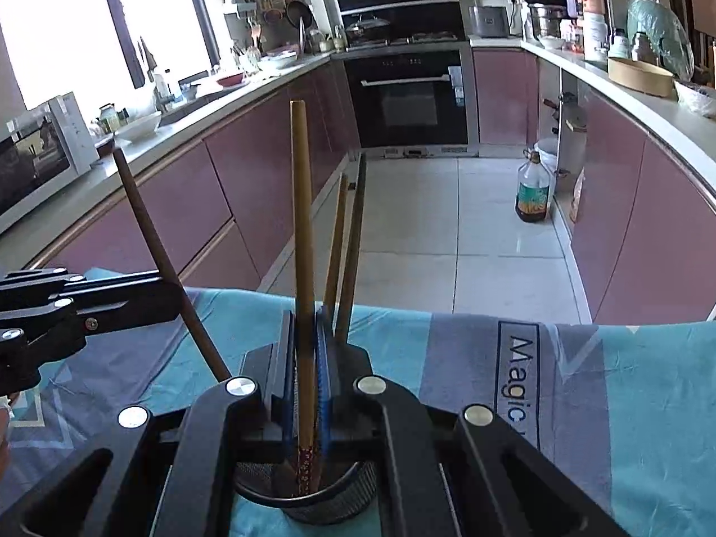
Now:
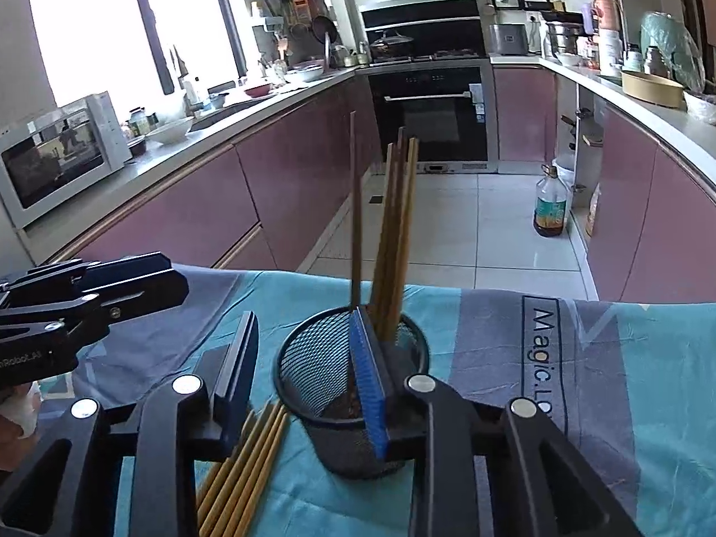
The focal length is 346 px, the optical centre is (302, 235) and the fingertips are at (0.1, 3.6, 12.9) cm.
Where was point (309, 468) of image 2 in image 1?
[266, 512]
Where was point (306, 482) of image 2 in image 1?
[263, 525]
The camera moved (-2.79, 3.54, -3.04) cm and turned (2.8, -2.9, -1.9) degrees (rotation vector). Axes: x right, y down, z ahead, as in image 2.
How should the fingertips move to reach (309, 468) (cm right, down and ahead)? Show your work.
Same point in image 1: (266, 512)
Lens distortion: too large to triangulate
Depth by eye ≈ 21.1 cm
Right of the camera ≈ 0.5 cm
Down from the camera ≈ 17.0 cm
From the fingertips = (right, down, depth) - fingertips = (0.5, 17.0, 21.1) - (0.1, 3.6, 12.9) = (0.4, 13.4, 8.2) cm
Between the fingers? no
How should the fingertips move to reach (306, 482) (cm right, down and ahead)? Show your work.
Same point in image 1: (263, 525)
Lens distortion: too large to triangulate
Depth by eye ≈ 20.1 cm
Right of the camera ≈ 0.3 cm
Down from the camera ≈ 17.6 cm
From the fingertips = (right, down, depth) - fingertips = (0.3, 17.6, 20.1) - (0.1, 3.6, 12.9) = (0.2, 14.0, 7.2) cm
Between the fingers? no
